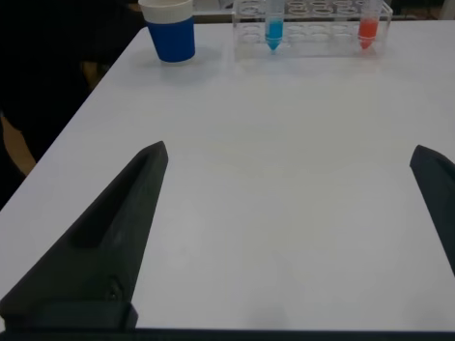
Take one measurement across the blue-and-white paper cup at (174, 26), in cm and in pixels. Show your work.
Real span: about 6.2 cm
Opposite edges: (149, 28), (192, 26)
Span in the image = sqrt((192 - 149)^2 + (28 - 26)^2) = 43 px
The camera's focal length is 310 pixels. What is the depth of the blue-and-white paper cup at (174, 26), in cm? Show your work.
Depth = focal length * real span / span in the image = 310 * 6.2 / 43 = 44.7 cm
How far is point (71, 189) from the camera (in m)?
0.30
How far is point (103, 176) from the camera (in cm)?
31.6
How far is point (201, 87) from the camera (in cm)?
44.2
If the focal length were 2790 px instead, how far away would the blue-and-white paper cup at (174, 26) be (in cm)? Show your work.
Depth = focal length * real span / span in the image = 2790 * 6.2 / 43 = 402.3 cm
